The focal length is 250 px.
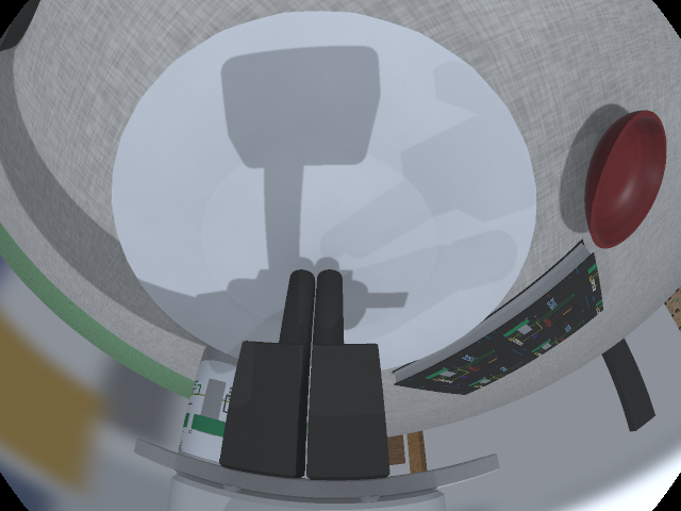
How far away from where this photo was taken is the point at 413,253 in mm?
119

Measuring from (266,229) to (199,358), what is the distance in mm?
198

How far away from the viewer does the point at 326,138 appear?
3.24 inches

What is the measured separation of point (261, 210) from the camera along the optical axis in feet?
0.337

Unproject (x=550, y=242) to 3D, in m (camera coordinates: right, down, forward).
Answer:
(0.131, -0.008, 0.118)

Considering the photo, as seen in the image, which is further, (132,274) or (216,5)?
(132,274)

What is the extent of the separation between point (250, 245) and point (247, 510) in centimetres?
10.6

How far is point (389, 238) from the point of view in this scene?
11.3cm

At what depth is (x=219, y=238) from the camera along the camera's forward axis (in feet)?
0.370

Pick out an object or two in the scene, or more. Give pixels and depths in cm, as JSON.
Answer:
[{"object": "bottle", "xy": [209, 407], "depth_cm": 15.2}, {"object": "bowl", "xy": [609, 192], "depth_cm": 8.6}, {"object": "book", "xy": [514, 330], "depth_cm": 15.6}, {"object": "plate", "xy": [325, 184], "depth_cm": 9.5}]

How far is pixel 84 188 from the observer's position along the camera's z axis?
9.0cm

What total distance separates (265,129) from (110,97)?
3.33 inches

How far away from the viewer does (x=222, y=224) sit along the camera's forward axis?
107 millimetres

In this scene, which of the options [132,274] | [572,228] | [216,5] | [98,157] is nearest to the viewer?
[216,5]

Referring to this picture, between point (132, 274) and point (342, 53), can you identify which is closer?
point (342, 53)

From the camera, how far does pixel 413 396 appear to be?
0.289m

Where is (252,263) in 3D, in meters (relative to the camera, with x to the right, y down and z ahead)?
(-0.045, 0.004, 0.123)

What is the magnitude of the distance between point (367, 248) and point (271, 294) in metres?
0.062
